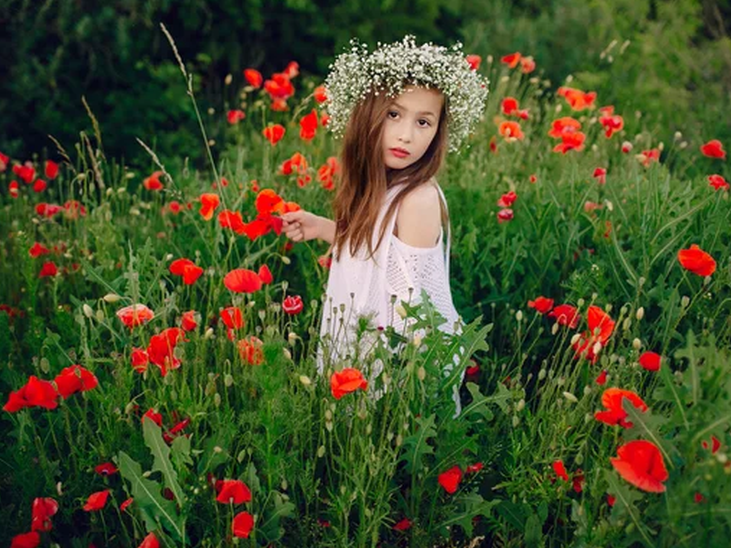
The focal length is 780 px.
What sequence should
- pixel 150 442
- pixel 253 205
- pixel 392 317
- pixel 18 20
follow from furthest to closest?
pixel 18 20 → pixel 253 205 → pixel 392 317 → pixel 150 442

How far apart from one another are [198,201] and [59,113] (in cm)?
262

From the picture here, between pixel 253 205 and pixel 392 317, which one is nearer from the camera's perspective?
pixel 392 317

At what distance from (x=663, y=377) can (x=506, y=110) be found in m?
2.00

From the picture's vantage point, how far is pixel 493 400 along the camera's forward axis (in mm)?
1935

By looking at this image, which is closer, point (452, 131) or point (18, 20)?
point (452, 131)

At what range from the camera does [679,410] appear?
1.52 metres

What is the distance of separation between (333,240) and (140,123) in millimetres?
3368

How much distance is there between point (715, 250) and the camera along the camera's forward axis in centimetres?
237

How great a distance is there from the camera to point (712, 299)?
2.40 metres

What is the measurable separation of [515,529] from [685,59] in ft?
16.3

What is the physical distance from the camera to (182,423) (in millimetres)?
1783

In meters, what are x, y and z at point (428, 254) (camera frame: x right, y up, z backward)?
(0.19, 0.06, -2.31)

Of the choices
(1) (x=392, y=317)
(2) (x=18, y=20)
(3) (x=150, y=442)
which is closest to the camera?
(3) (x=150, y=442)

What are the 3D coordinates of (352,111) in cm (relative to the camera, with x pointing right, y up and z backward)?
(-4, 51, -244)

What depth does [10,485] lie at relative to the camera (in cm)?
205

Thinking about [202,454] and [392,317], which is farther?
[392,317]

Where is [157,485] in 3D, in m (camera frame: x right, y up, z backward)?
(-0.45, -0.46, -1.68)

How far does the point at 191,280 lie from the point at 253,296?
1.51ft

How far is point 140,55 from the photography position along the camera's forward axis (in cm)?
575

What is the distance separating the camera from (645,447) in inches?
58.8

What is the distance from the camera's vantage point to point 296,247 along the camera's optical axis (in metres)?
2.96

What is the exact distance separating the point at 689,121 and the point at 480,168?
7.84 feet
